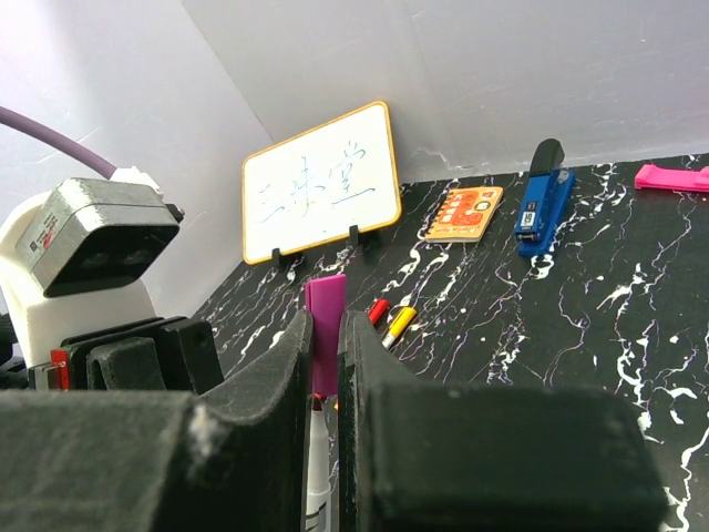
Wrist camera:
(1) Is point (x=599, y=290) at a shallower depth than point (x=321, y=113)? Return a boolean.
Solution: true
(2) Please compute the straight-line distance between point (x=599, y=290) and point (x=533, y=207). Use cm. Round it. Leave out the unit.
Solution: 12
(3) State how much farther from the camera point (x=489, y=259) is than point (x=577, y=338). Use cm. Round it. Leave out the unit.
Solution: 13
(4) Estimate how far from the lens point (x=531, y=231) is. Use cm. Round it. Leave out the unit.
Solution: 46
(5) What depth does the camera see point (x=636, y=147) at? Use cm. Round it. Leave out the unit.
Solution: 52
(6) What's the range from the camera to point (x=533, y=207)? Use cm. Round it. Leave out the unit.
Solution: 48
